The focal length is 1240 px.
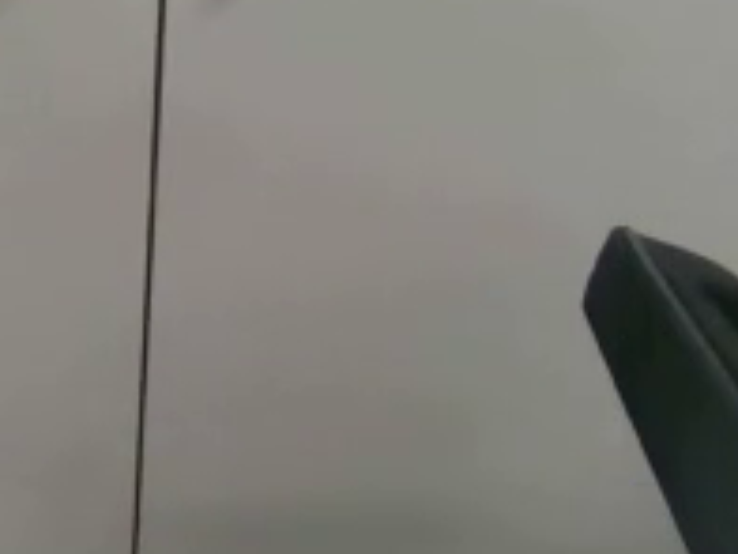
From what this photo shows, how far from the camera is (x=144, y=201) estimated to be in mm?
509

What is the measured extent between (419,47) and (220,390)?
7.77 inches

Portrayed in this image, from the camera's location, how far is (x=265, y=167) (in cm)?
50.7

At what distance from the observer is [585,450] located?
2.132 ft

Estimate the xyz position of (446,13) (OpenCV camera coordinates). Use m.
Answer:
(0.026, -0.097, 0.475)

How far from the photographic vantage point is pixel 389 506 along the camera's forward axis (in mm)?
663

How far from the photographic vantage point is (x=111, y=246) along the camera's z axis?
52.2 centimetres

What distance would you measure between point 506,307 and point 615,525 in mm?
181

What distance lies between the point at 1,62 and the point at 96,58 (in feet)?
0.12

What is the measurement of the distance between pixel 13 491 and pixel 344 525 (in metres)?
0.18

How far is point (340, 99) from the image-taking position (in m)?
0.49

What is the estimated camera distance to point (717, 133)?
53.1 cm

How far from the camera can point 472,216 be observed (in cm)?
54.1

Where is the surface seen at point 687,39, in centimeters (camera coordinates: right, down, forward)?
(11.4, -8.8, 50.0)

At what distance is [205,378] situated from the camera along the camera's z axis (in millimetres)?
581

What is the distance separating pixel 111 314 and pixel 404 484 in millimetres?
193

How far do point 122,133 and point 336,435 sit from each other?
21.0 cm

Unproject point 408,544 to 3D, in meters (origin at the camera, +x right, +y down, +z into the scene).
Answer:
(0.019, 0.147, 0.687)
